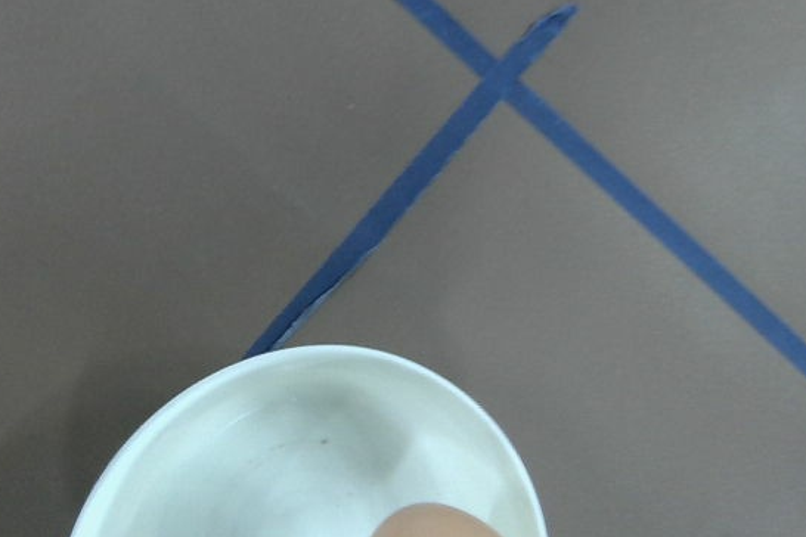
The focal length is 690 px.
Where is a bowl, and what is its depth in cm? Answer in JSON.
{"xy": [260, 480], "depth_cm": 19.9}
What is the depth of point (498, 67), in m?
0.240
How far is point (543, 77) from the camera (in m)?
0.243
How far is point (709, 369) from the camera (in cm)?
24.3
